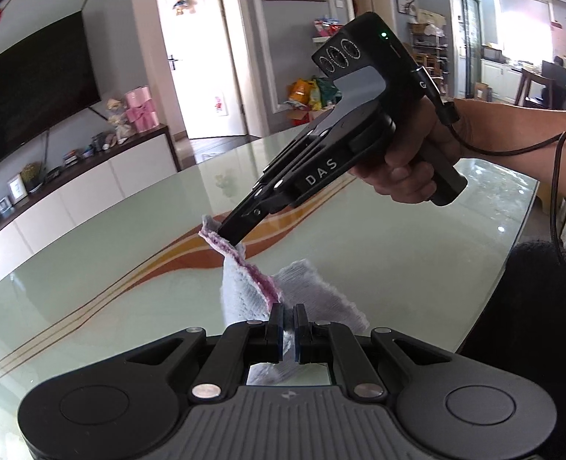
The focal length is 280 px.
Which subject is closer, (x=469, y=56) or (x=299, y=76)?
(x=299, y=76)

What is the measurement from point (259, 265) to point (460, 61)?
4255mm

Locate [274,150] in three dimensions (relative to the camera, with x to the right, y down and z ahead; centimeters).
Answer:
(-2.1, -19.5, 65.8)

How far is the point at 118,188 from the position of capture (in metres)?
1.43

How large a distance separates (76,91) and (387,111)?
1.86m

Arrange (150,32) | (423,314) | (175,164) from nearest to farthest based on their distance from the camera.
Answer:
(423,314)
(175,164)
(150,32)

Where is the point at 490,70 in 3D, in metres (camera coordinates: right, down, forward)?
(3.213, -2.578, 2.853)

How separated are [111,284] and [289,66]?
226.4 cm

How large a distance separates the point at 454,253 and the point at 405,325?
0.431ft

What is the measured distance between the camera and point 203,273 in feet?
1.10

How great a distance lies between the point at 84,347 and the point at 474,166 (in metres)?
0.75

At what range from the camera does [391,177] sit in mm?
196

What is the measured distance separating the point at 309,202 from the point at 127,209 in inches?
15.59

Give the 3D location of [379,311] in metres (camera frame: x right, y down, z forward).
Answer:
(0.096, 0.080, 0.254)

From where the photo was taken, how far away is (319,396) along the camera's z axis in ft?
0.19

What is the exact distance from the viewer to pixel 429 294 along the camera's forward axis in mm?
258

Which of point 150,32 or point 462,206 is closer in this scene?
point 462,206

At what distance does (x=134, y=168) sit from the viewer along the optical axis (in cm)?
145.1

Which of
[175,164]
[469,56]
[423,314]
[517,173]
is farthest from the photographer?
[469,56]

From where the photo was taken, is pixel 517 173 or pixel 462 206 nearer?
pixel 462 206

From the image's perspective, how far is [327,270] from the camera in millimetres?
312

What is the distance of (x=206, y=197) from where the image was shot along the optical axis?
1.670ft

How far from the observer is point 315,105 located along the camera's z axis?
2.10 metres
